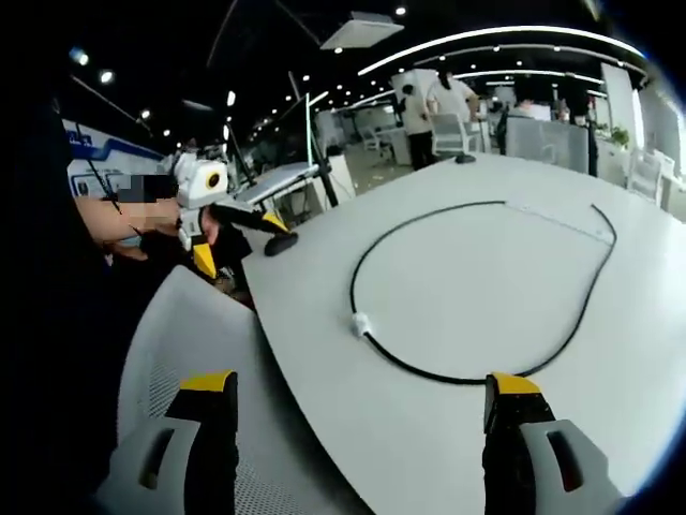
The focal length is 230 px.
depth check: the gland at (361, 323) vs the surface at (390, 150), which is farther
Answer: surface at (390, 150)
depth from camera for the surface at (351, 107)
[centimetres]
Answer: 445.6
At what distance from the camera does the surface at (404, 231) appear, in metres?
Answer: 0.474
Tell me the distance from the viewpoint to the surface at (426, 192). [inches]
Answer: 24.8
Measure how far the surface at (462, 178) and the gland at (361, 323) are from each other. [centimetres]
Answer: 64.6
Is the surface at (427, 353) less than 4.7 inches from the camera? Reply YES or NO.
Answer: NO
